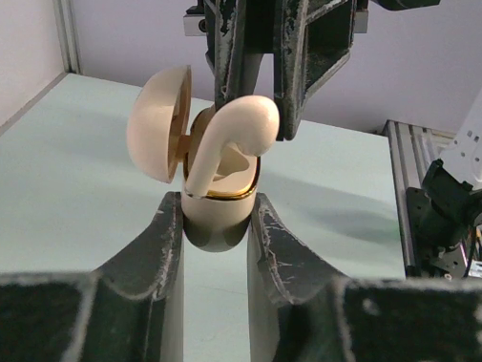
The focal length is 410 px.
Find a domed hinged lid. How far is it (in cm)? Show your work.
Pixel: (157, 117)
Edge pixels: (128, 120), (186, 124)
Apparent size = √((186 − 128)² + (124 − 120)²) = 58 px
Real size ≈ 1.7 cm
Depth = focal length × real size ÷ apparent size = 410 × 1.7 ÷ 58 = 12.0 cm
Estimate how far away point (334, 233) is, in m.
0.63
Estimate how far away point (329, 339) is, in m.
0.03
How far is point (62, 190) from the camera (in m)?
0.65
